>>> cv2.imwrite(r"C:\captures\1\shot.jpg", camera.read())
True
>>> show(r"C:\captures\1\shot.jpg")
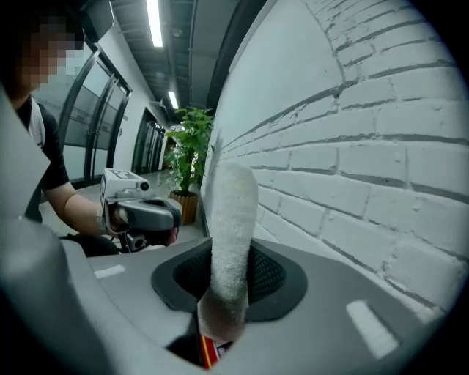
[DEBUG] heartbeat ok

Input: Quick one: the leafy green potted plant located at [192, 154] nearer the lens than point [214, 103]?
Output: Yes
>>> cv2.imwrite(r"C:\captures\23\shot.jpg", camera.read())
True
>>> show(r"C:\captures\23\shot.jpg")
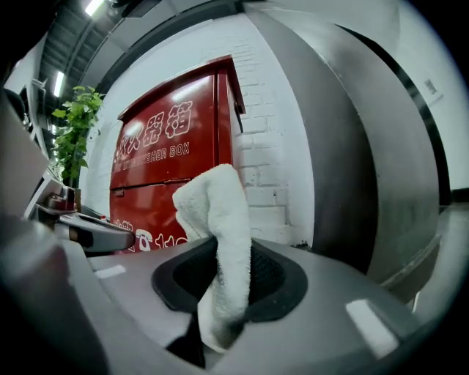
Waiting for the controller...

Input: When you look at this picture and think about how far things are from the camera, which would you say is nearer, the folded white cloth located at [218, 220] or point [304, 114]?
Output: The folded white cloth located at [218, 220]
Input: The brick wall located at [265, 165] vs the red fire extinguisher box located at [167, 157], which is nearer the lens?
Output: The red fire extinguisher box
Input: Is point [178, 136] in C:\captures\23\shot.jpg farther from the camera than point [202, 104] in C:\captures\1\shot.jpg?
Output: No
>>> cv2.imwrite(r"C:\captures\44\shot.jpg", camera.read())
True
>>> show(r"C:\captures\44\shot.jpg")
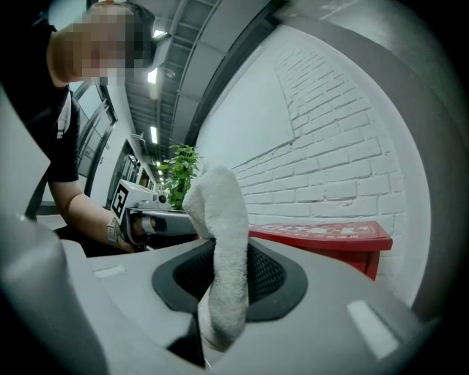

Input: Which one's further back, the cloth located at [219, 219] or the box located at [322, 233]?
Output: The box
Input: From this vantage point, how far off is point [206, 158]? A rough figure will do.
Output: 1.8 m
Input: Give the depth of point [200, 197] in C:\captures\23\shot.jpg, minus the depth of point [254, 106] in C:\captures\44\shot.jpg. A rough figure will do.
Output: -0.8 m
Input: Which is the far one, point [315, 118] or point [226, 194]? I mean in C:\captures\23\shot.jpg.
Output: Point [315, 118]
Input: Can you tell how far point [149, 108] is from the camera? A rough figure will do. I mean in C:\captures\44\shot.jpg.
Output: 2.3 m
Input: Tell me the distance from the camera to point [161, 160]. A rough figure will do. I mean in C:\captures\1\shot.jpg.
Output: 4.4 m
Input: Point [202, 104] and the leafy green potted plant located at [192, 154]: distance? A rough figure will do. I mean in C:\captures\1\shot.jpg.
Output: 2.9 m
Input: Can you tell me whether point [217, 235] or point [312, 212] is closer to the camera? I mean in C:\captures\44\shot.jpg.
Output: Point [217, 235]
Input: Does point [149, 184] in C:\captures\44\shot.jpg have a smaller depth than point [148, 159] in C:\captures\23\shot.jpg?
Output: No
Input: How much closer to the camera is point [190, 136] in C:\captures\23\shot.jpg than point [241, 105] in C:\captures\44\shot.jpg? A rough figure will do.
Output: 1.0 m
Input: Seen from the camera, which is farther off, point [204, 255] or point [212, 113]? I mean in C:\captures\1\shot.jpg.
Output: Point [212, 113]
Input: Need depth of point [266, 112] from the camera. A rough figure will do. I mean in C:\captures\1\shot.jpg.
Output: 0.4 m
